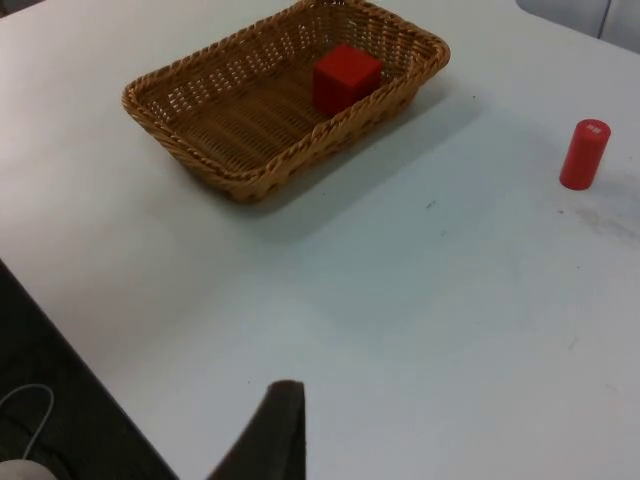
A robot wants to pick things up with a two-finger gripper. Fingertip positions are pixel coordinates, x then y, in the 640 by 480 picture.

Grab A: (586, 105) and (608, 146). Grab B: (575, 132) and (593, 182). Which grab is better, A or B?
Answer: B

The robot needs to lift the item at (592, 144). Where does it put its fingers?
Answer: [[554, 149], [613, 163]]

